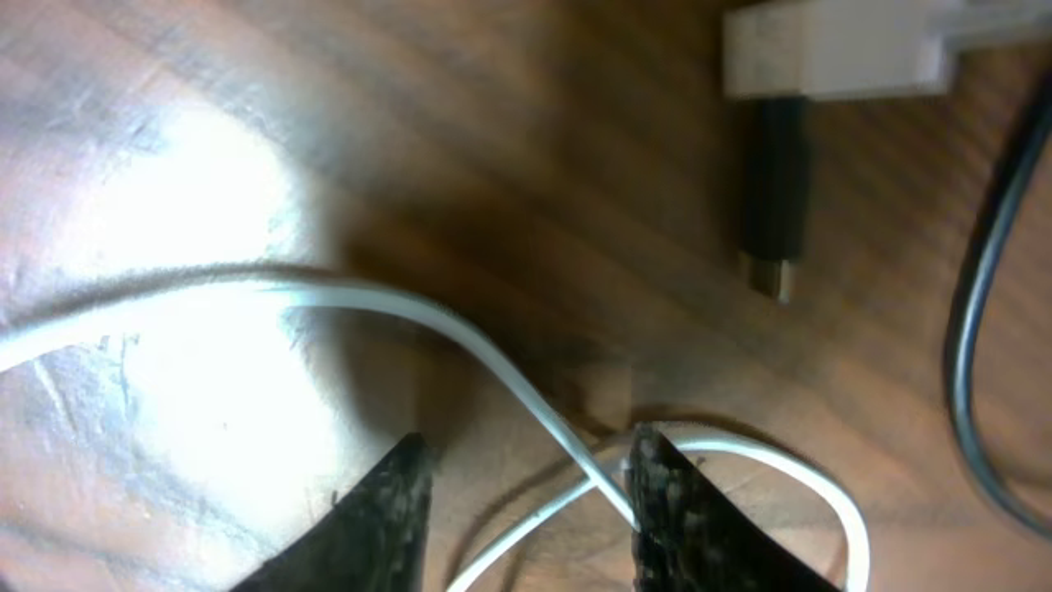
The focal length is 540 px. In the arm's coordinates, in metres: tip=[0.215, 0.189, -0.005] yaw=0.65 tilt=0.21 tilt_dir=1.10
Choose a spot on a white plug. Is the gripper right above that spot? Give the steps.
White plug: pixel (819, 50)
Going straight down, the gripper lands at: (511, 457)
Gap right in the image: about 0.043 m
Gap up in the image: about 0.073 m
Image right, in the arm's axes = (cos(yaw), sin(yaw)) = (cos(0.65), sin(0.65)) = (0.796, 0.605)
Image up, in the arm's axes = (-sin(yaw), cos(yaw)) = (-0.605, 0.796)
Move = gap right * image right + gap up * image up = 0.043 * (0.796, 0.605) + 0.073 * (-0.605, 0.796) = (-0.010, 0.084) m
Target = tip + move = (0.215, 0.189) + (-0.010, 0.084) = (0.205, 0.273) m
Length of the move = sqrt((-0.010)^2 + 0.084^2) = 0.085 m
Lined up (within 0.02 m)? 0.085 >= 0.02, so no
